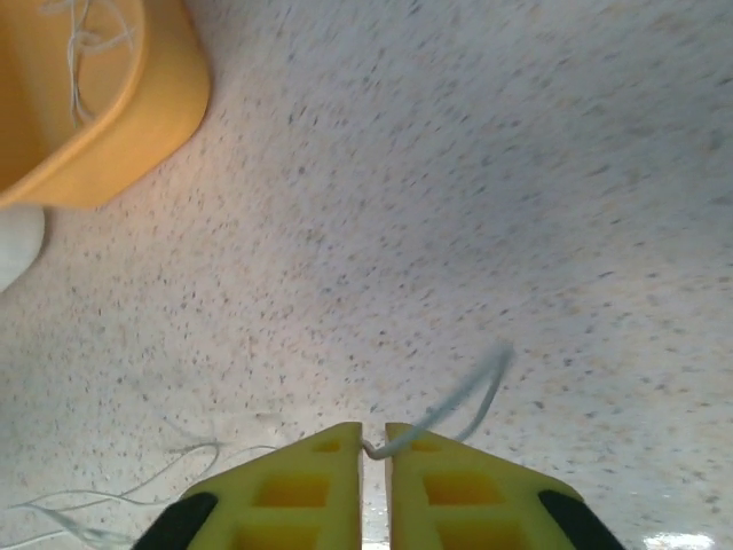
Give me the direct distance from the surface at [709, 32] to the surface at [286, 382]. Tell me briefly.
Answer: That's roughly 25.1 centimetres.
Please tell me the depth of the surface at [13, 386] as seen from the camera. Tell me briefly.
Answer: It's roughly 32.4 centimetres from the lens.
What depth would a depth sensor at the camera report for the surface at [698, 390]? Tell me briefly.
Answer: I'd say 17.9 centimetres.
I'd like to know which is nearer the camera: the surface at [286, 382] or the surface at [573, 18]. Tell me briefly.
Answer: The surface at [573, 18] is closer.
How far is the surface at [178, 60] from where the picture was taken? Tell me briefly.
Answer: About 23.4 centimetres.
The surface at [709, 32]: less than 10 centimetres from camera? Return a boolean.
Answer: False
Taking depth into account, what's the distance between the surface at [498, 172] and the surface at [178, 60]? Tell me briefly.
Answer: 17.6 centimetres or so.
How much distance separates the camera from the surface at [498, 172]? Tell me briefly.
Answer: About 21.1 centimetres.
